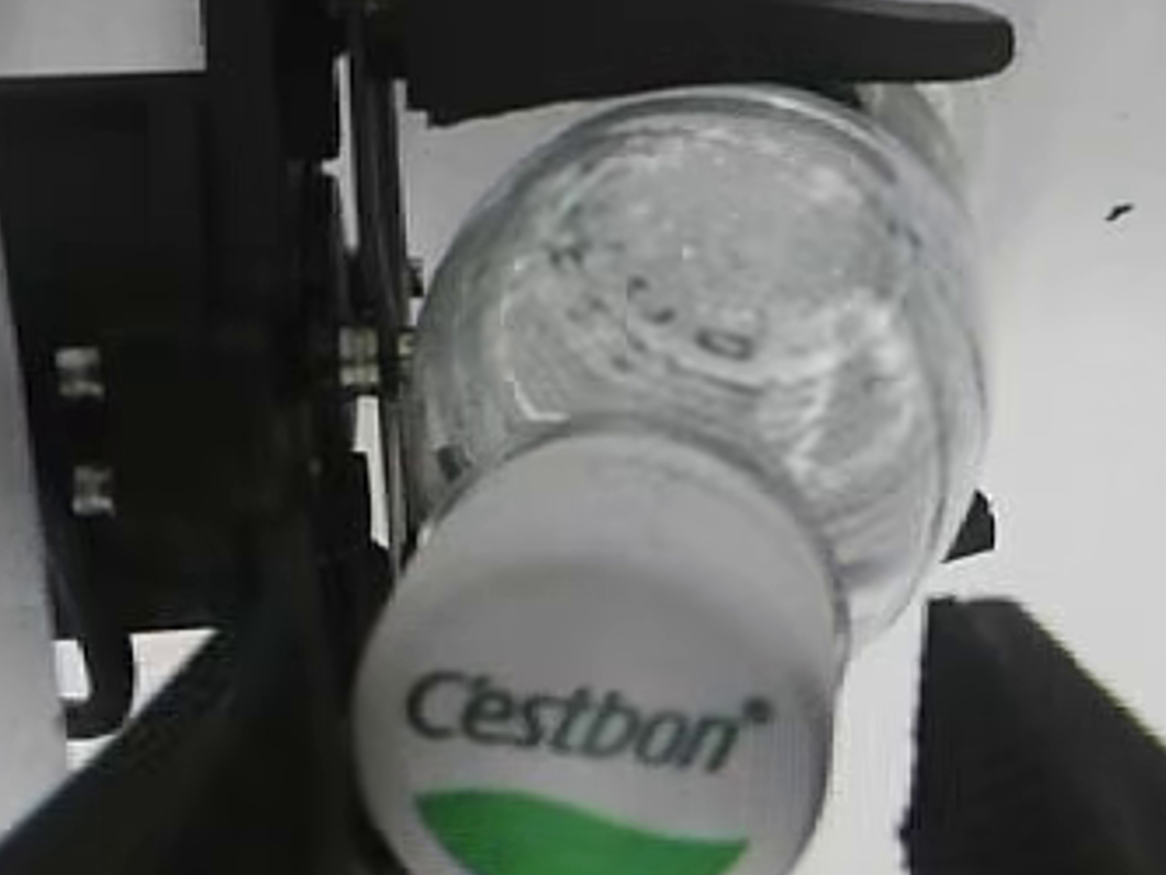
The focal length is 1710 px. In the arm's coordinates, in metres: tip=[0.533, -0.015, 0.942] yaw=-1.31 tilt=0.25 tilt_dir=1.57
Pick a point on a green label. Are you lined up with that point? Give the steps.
Green label: at (544, 855)
Spot straight below the gripper: (619, 733)
Gap right in the picture ≈ -0.003 m
Gap up in the picture ≈ -0.003 m
Picture right, in the arm's axes = (cos(yaw), sin(yaw)) = (cos(-1.31), sin(-1.31)) = (0.258, -0.966)
Picture up, in the arm's axes = (-sin(yaw), cos(yaw)) = (0.966, 0.258)
Move = gap right * picture right + gap up * picture up = -0.003 * (0.258, -0.966) + (-0.003) * (0.966, 0.258) = (-0.004, 0.002) m
Goal = tip + move = (0.533, -0.015) + (-0.004, 0.002) = (0.529, -0.013) m
Length of the move = sqrt((-0.004)^2 + 0.002^2) = 0.004 m
Lined up (within 0.02 m)? 0.004 < 0.02, so yes
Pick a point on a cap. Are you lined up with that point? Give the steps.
Cap: at (607, 649)
Spot straight below the gripper: (619, 733)
Gap right in the picture ≈ 0.001 m
Gap up in the picture ≈ 0.012 m
Picture right, in the arm's axes = (cos(yaw), sin(yaw)) = (cos(-1.31), sin(-1.31)) = (0.258, -0.966)
Picture up, in the arm's axes = (-sin(yaw), cos(yaw)) = (0.966, 0.258)
Move = gap right * picture right + gap up * picture up = 0.001 * (0.258, -0.966) + 0.012 * (0.966, 0.258) = (0.012, 0.002) m
Goal = tip + move = (0.533, -0.015) + (0.012, 0.002) = (0.545, -0.013) m
Length of the move = sqrt(0.012^2 + 0.002^2) = 0.012 m
Lined up (within 0.02 m)? 0.012 < 0.02, so yes
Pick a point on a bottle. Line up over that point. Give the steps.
Bottle: at (702, 376)
Spot straight below the gripper: (619, 733)
Gap right in the picture ≈ -0.003 m
Gap up in the picture ≈ 0.009 m
Picture right, in the arm's axes = (cos(yaw), sin(yaw)) = (cos(-1.31), sin(-1.31)) = (0.258, -0.966)
Picture up, in the arm's axes = (-sin(yaw), cos(yaw)) = (0.966, 0.258)
Move = gap right * picture right + gap up * picture up = -0.003 * (0.258, -0.966) + 0.009 * (0.966, 0.258) = (0.008, 0.005) m
Goal = tip + move = (0.533, -0.015) + (0.008, 0.005) = (0.541, -0.010) m
Length of the move = sqrt(0.008^2 + 0.005^2) = 0.009 m
Lined up before moving (within 0.02 m)? 0.009 < 0.02, so yes
